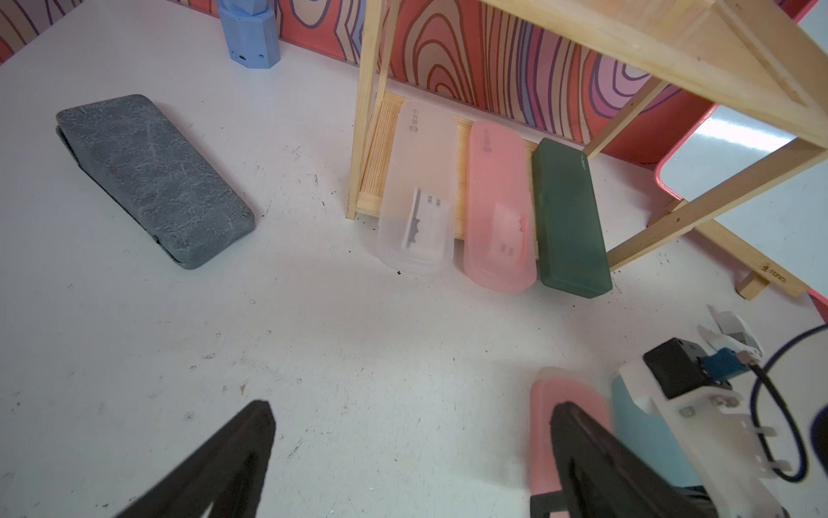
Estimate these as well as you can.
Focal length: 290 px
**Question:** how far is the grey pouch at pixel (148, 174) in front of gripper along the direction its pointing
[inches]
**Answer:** approximately 7.0 in

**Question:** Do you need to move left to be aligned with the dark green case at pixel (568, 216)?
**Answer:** no

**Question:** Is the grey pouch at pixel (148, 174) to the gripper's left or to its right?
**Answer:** left

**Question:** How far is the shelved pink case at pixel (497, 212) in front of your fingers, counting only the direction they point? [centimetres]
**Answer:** approximately 24.0 cm

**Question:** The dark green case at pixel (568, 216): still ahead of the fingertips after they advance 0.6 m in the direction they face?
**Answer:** no

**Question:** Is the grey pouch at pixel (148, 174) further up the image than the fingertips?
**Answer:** yes

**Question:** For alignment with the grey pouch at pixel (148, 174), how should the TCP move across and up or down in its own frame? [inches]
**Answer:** left 8.7 in; up 1.4 in

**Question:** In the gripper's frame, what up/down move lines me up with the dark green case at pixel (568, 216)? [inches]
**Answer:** down 1.0 in

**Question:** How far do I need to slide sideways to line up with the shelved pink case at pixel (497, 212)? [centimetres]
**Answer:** right 8.9 cm

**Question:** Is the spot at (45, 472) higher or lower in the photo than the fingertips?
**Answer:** lower

